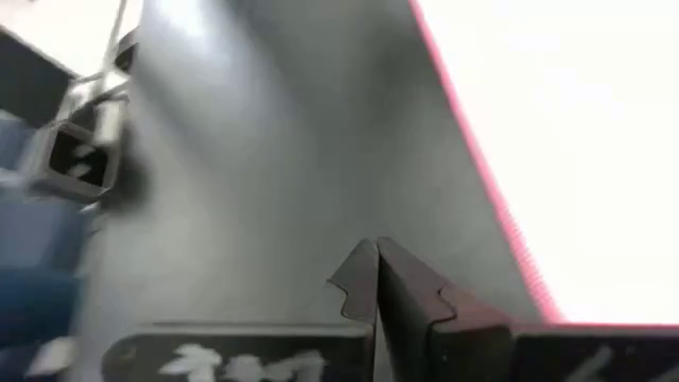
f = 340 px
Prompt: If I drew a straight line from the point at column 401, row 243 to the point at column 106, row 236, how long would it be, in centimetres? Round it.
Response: 21cm

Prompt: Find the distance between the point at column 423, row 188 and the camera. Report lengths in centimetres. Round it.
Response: 16cm

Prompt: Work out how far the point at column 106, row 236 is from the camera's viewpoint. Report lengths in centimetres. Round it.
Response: 24cm

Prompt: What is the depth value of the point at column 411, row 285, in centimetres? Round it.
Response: 7cm

